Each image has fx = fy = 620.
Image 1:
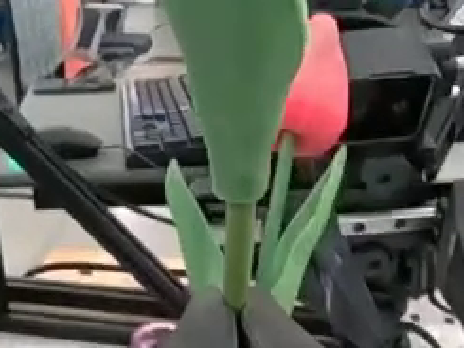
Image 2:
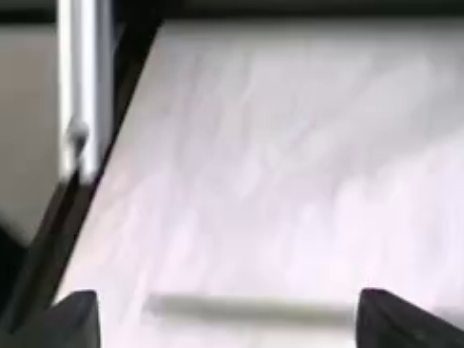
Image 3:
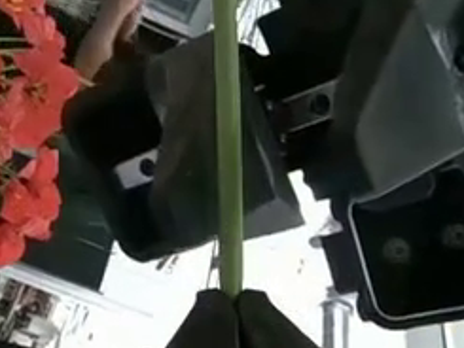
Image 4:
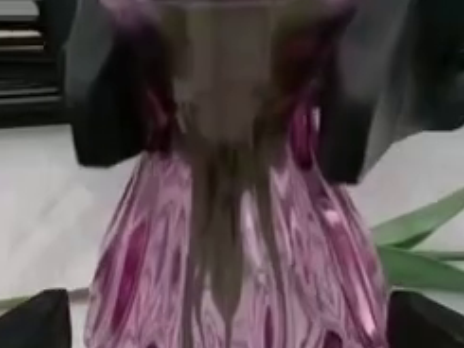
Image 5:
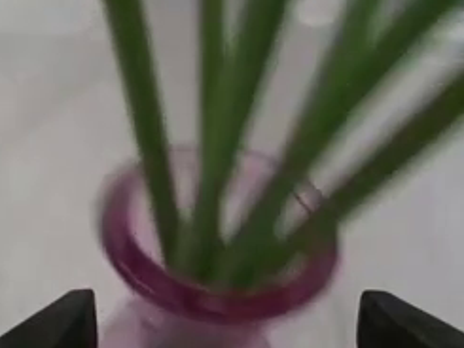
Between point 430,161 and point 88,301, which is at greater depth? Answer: point 430,161
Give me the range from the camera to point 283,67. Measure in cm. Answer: ~36.2 cm
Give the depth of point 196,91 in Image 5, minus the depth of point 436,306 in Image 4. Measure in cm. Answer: 23.1 cm
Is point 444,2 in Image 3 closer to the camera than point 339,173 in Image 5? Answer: yes
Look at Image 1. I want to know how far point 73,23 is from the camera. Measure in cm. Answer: ~427.6 cm
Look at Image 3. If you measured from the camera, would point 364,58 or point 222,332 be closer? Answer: point 222,332
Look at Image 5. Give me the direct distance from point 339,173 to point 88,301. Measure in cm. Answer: ~21.6 cm
